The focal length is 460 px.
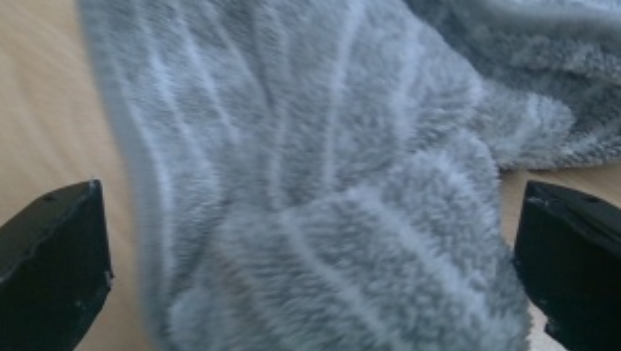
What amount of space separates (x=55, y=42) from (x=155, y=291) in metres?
0.100

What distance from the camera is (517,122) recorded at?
0.133 metres

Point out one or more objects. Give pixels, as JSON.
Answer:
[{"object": "cloth", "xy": [350, 237]}]

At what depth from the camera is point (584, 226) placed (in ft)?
0.261

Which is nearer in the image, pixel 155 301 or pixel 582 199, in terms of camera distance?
pixel 582 199

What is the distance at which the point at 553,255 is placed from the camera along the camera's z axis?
8.5cm

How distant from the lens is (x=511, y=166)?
139 mm

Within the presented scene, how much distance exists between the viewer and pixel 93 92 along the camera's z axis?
0.153m

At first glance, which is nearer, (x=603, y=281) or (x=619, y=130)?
(x=603, y=281)

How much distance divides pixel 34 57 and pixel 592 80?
183 mm

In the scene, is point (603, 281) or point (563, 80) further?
point (563, 80)

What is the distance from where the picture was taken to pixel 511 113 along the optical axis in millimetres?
133

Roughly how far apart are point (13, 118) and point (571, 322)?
168mm

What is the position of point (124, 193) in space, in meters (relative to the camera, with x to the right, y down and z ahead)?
(-0.060, 0.006, 0.142)

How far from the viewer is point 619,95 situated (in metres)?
0.137

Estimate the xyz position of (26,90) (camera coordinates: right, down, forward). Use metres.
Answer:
(-0.101, -0.030, 0.151)

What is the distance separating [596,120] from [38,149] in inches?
6.93

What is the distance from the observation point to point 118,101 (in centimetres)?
15.1
